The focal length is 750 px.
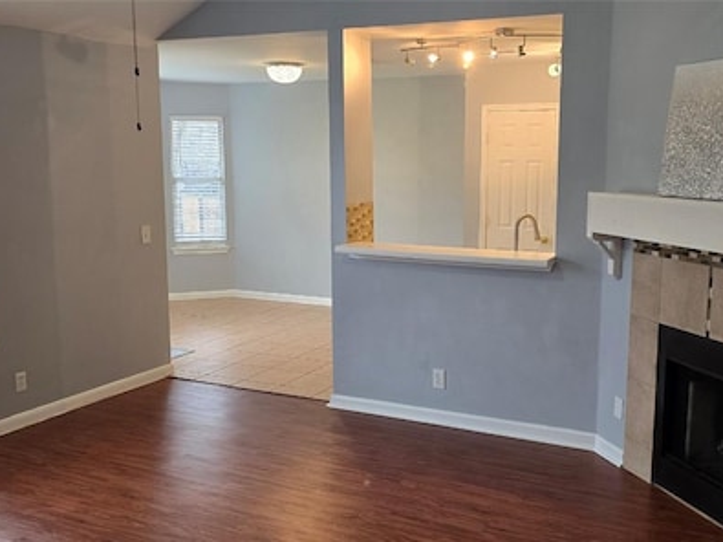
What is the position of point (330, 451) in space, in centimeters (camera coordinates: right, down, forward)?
(-16, 94, 397)

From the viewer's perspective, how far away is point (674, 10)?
3119 millimetres

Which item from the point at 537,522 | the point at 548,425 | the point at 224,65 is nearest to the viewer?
the point at 537,522

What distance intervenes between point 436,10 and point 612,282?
1.70 m

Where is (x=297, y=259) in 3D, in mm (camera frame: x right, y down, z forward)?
(-668, -125, 8021)

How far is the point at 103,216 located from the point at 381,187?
3.24 metres

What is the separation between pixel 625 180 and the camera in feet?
11.5

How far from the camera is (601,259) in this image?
12.3 feet

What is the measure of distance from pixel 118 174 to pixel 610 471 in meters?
3.39

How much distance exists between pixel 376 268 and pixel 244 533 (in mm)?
1769

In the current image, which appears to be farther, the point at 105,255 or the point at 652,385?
the point at 105,255

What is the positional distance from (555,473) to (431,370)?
99 cm

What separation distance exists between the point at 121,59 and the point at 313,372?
2420mm

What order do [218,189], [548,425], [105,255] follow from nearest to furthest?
1. [548,425]
2. [105,255]
3. [218,189]

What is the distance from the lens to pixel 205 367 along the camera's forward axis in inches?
222

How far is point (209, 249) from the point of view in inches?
326

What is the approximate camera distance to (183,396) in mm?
4946

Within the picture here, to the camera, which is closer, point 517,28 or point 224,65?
point 517,28

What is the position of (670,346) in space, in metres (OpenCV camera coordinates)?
(1.38, 0.34, 3.27)

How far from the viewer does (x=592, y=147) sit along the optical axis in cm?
369

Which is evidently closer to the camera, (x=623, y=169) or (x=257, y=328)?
(x=623, y=169)

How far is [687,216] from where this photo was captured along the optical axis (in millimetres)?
2866

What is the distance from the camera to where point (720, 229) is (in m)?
2.70
